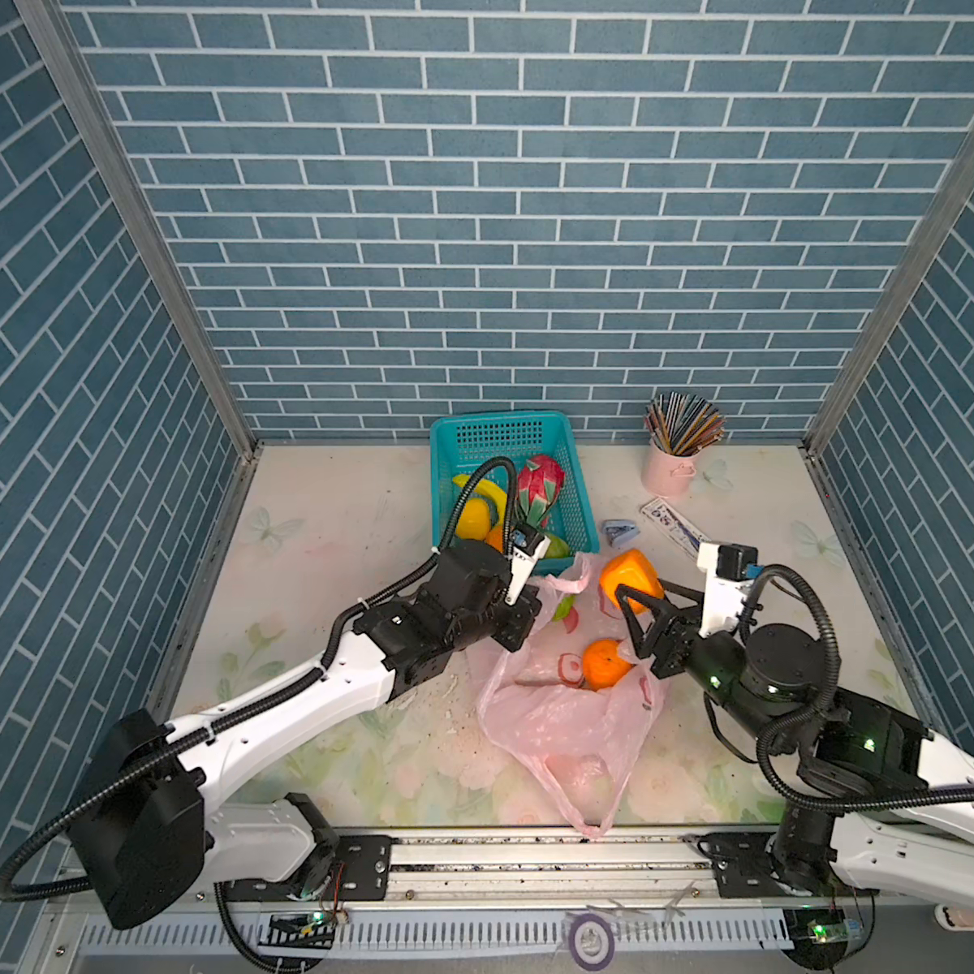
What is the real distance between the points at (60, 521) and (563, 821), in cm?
73.0
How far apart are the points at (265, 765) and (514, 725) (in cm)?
36.5
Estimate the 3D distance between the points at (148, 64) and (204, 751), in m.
0.837
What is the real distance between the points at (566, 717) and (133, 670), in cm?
65.3
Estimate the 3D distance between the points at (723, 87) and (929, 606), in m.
0.826
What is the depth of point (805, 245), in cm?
95.4
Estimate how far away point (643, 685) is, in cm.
79.3
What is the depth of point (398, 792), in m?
0.812
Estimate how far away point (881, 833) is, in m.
0.620
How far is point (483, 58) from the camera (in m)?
0.753
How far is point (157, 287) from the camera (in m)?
0.963
